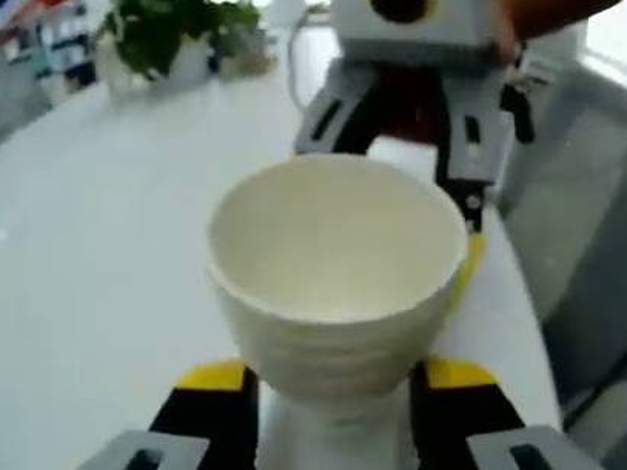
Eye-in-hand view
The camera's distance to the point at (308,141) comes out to 16.4 cm.
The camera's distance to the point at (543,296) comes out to 22.7 cm.
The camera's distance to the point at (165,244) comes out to 26.1 cm.
